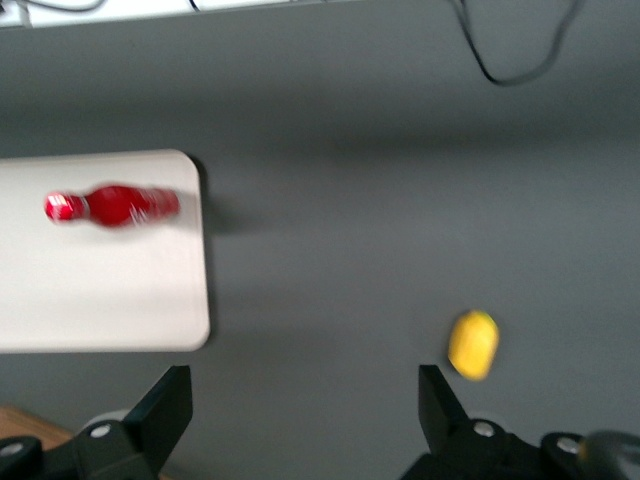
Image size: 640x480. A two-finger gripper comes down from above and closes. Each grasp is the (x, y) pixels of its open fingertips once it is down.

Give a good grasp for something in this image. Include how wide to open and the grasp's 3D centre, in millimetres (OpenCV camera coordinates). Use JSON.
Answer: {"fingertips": [[440, 338], [499, 338]], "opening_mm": 75, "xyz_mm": [186, 126, 491]}

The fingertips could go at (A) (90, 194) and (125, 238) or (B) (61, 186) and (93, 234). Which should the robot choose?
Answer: B

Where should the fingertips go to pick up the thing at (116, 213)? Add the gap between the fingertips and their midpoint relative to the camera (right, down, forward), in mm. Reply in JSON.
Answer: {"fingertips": [[65, 174], [106, 234]], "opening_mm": 69, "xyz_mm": [-229, -35, 367]}

